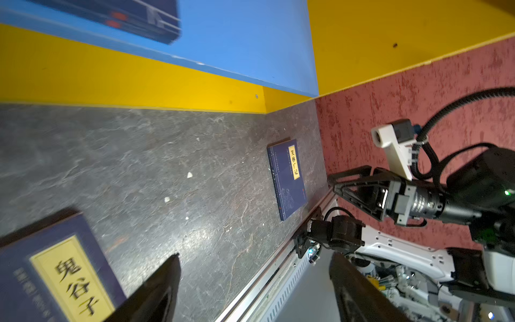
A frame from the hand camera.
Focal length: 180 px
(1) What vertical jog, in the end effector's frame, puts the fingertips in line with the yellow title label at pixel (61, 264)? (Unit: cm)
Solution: 7.3 down
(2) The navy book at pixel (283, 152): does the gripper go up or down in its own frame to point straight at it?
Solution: down
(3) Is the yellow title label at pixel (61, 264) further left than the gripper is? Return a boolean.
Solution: True
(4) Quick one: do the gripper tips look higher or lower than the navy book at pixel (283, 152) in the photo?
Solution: Lower
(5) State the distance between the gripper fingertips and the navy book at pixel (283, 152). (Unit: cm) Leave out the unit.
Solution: 42.0
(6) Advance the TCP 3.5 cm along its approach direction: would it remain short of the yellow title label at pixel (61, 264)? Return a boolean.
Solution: True
